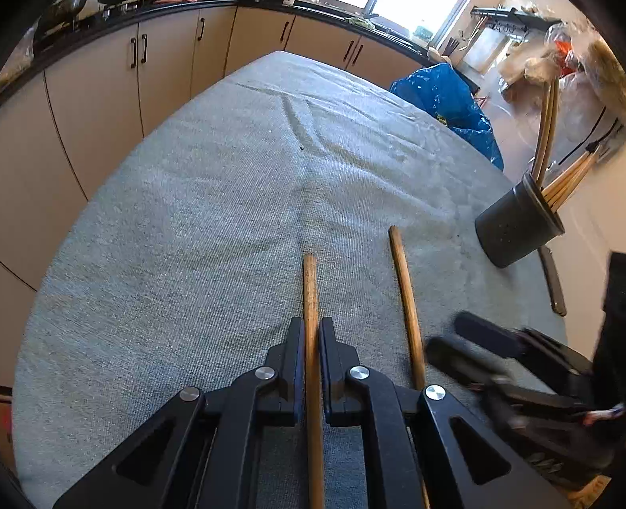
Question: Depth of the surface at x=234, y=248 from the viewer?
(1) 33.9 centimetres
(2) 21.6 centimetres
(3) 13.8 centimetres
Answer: 3

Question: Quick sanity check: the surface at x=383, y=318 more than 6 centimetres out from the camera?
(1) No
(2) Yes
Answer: 2

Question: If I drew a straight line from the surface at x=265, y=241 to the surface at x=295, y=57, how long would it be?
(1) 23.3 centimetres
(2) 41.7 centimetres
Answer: 2

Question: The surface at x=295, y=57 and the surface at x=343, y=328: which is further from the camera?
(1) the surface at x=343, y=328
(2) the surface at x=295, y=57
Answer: 2

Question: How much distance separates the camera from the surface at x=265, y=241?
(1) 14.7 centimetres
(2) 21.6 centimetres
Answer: 1

